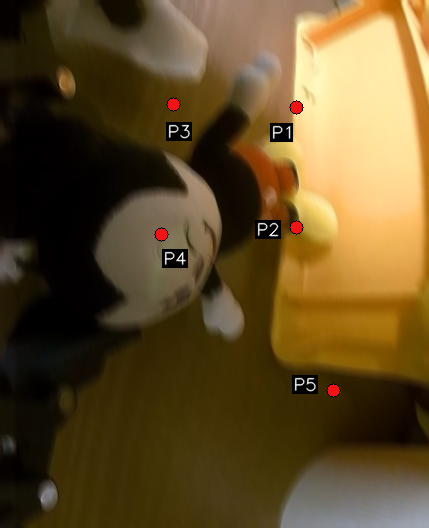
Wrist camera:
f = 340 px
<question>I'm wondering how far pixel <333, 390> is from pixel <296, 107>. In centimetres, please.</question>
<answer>21.5 cm</answer>
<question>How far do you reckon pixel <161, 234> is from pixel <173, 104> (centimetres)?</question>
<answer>12.4 cm</answer>
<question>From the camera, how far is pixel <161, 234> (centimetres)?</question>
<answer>8.6 cm</answer>
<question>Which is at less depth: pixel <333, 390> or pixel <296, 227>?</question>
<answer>pixel <296, 227></answer>
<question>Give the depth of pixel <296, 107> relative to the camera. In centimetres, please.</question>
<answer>22.3 cm</answer>
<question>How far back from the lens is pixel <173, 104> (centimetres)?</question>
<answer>17.8 cm</answer>
